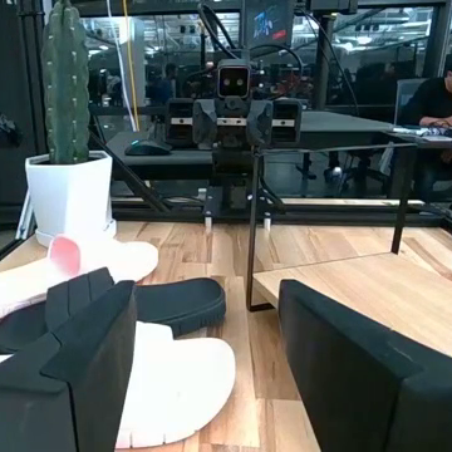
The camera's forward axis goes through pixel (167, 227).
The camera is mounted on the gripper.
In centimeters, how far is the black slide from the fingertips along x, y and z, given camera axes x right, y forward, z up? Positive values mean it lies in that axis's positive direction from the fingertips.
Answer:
(-0.3, 32.3, -6.5)
